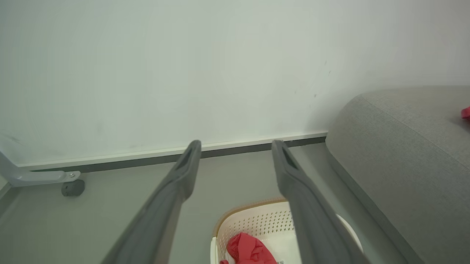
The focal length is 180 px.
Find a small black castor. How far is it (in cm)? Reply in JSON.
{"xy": [74, 187], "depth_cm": 53.0}
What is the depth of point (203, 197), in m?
0.59
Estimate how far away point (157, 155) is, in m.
0.66
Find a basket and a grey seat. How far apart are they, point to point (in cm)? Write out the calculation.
Basket: at (261, 219), depth: about 46.5 cm
Grey seat: at (398, 136), depth: about 42.7 cm
Offset across the image: about 40.0 cm
Depth offset = 46.5 - 42.7 = 3.8 cm
Total distance = sqrt(offset across the image^2 + depth offset^2) = sqrt(40.0^2 + 3.8^2) = 40.2 cm
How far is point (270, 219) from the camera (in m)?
0.47
